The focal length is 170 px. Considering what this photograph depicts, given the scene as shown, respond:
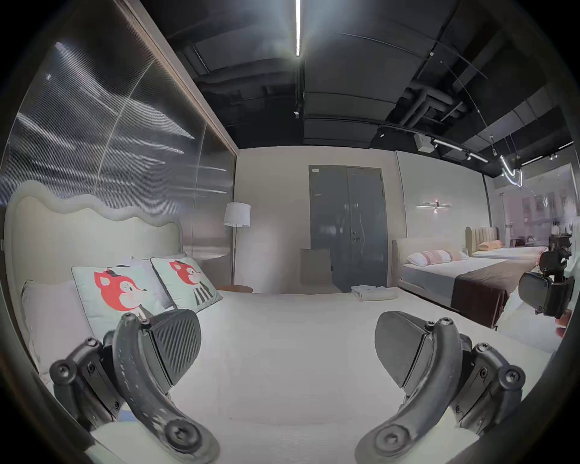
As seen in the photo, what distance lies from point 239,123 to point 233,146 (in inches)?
34.69

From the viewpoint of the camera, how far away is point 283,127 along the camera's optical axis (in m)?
3.07

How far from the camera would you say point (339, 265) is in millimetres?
2868

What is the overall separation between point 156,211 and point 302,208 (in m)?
2.26

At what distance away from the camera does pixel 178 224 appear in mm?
1395

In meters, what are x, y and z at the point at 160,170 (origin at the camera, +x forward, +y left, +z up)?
(1.157, 1.135, 0.533)

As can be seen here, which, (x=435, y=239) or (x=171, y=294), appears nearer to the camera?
(x=171, y=294)

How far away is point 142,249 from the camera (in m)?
0.92

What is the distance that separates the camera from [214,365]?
42.2 cm

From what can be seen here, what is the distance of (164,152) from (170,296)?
1.26m

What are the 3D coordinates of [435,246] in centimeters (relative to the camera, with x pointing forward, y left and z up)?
(253.9, -279.2, -28.0)

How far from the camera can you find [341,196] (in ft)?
9.66

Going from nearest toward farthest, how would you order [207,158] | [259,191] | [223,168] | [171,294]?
[171,294] < [207,158] < [223,168] < [259,191]

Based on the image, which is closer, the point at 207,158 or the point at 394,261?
the point at 207,158

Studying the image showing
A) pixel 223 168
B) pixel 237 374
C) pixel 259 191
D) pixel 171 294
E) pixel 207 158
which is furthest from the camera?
pixel 259 191

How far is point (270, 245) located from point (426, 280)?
8.225 ft

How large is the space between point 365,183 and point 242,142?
8.451ft

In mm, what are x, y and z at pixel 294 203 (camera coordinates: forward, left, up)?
(2960, -80, 501)

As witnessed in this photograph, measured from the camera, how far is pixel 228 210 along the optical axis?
7.204 feet

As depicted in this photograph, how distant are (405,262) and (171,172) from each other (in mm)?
3528

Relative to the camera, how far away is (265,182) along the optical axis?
9.897 ft

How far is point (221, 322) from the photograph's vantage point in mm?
765

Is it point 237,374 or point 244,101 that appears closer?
point 237,374
